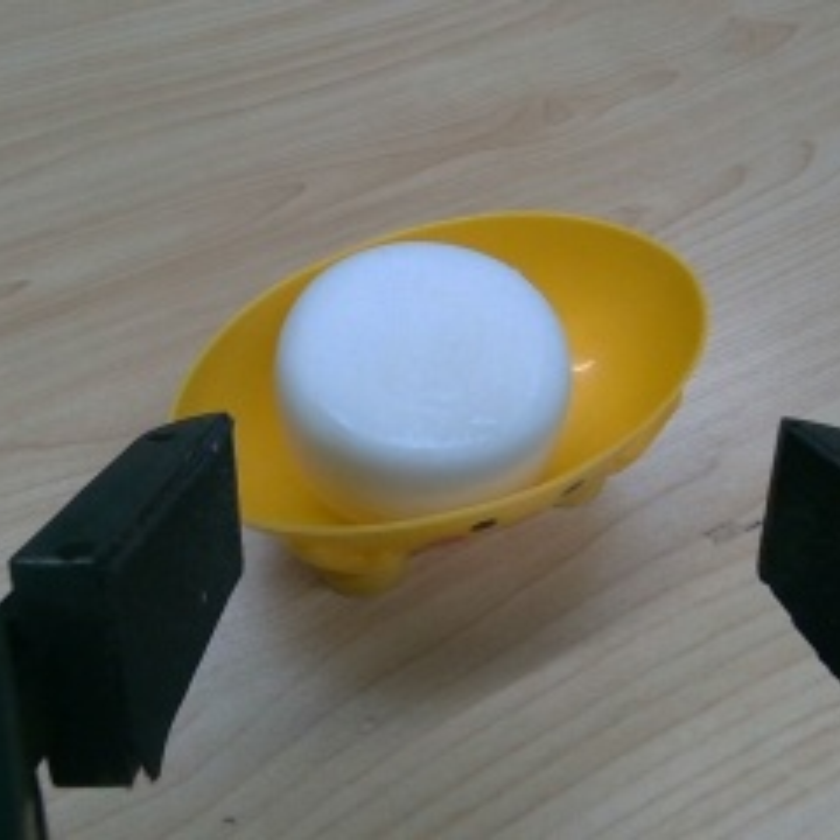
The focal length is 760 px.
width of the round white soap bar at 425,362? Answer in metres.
0.061 metres.
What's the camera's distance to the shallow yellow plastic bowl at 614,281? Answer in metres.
0.194 metres.
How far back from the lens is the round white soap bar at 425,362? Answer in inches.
6.2 inches.
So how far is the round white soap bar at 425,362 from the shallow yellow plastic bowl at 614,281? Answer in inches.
2.6 inches.
